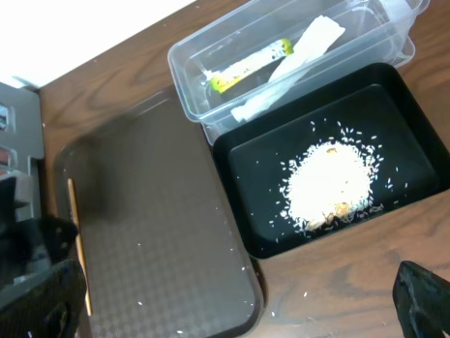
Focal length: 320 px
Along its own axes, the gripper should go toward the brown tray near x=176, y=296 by nine centimetres left and twenty-nine centimetres down.
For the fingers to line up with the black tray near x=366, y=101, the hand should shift eighteen centimetres right.
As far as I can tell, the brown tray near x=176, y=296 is forty-six centimetres from the camera.
